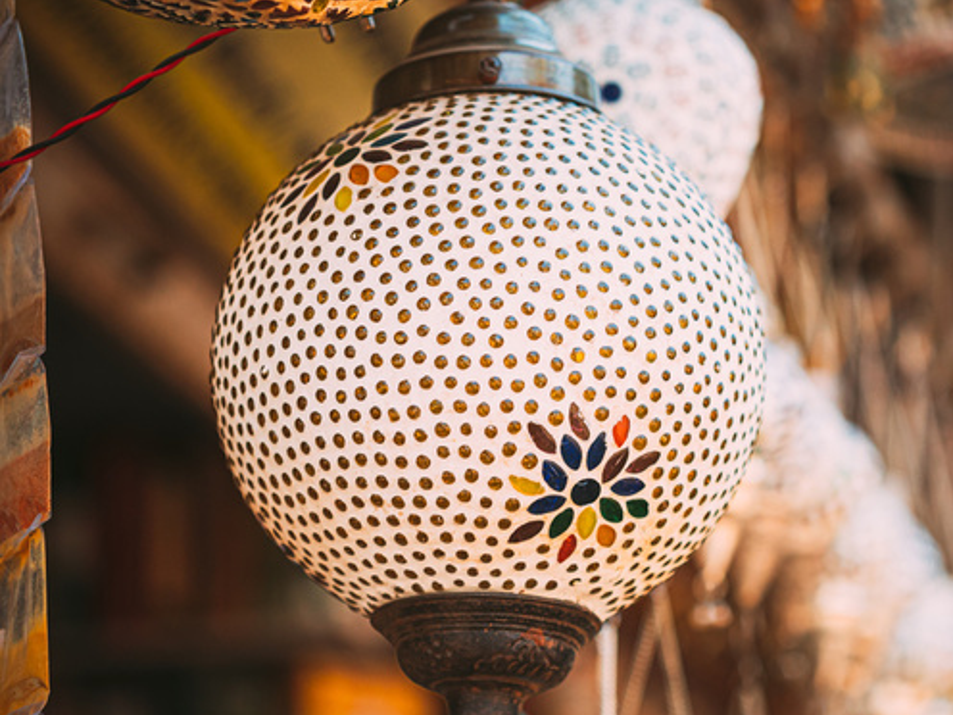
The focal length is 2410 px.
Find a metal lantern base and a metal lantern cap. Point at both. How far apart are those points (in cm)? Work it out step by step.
Metal lantern base: pixel (485, 650), depth ≈ 105.8 cm
Metal lantern cap: pixel (485, 58), depth ≈ 112.5 cm
Offset across the image ≈ 26.9 cm
Depth offset = 112.5 - 105.8 = 6.7 cm
Total distance = √(offset across the image² + depth offset²) = √(26.9² + 6.7²) = 27.7 cm
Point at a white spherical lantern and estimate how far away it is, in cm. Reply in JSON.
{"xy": [490, 364], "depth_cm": 101.3}
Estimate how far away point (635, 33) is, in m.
1.369
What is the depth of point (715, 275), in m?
1.087
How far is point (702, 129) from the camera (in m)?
1.373
